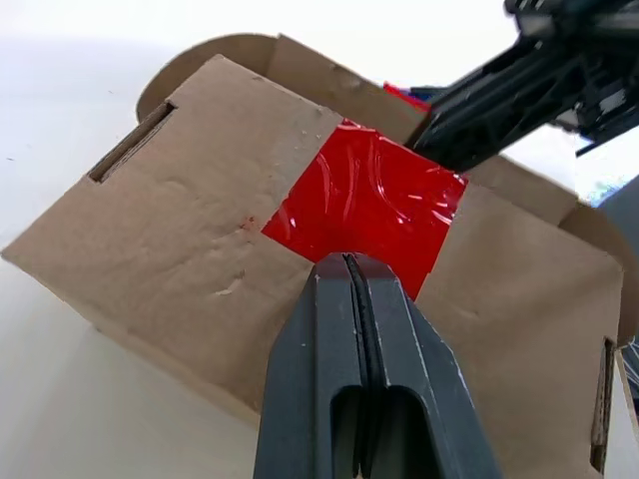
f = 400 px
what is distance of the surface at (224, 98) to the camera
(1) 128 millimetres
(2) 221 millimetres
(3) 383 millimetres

1

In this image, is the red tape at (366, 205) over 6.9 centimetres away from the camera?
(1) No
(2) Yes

2

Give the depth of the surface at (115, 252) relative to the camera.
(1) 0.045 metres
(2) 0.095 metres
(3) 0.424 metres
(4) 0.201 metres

2

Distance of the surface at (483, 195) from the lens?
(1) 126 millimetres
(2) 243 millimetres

1

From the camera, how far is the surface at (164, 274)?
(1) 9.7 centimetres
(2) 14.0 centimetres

1

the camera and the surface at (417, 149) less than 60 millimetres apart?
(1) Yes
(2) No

2

